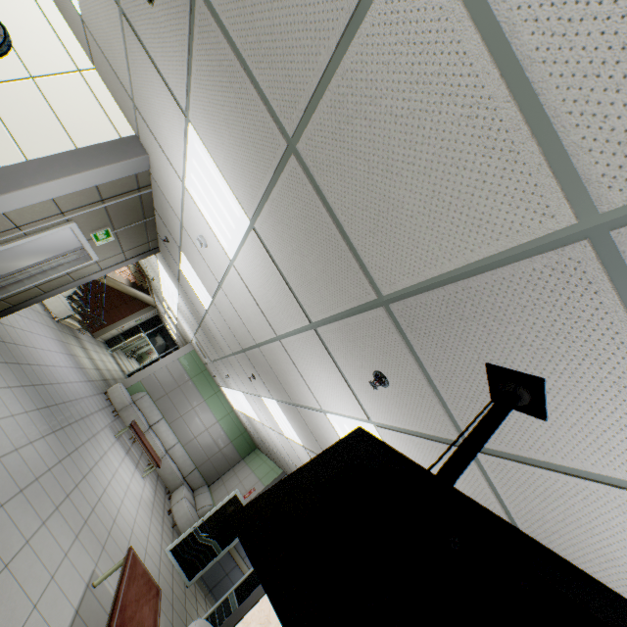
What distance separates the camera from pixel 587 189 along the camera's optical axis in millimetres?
861

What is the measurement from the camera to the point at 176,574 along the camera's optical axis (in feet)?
23.4

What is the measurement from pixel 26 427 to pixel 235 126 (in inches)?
229

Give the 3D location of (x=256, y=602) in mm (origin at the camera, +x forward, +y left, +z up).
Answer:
(5621, 1028, -5173)

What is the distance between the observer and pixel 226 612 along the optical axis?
5.91m

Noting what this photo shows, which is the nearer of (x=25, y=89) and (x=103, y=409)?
(x=25, y=89)

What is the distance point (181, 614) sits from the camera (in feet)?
20.1

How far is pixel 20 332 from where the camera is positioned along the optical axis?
7109 mm

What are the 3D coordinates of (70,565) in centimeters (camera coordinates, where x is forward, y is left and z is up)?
(397, 308, -319)

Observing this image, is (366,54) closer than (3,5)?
Yes

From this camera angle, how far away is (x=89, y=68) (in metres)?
3.86

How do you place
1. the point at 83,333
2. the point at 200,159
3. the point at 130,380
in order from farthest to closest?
the point at 83,333 > the point at 130,380 > the point at 200,159

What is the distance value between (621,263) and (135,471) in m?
11.0

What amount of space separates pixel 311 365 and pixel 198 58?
2588 mm

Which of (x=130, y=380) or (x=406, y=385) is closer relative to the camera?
(x=406, y=385)

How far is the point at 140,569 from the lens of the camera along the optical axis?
4.29m

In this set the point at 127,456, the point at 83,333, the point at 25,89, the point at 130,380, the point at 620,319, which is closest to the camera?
the point at 620,319

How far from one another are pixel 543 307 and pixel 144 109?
393 centimetres

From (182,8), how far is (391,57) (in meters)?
1.61

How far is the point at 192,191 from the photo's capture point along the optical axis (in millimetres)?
3361

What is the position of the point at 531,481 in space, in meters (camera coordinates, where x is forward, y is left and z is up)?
(1.59, -1.11, -0.85)

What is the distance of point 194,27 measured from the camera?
188 cm

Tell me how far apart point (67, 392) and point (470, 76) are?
9.65 m
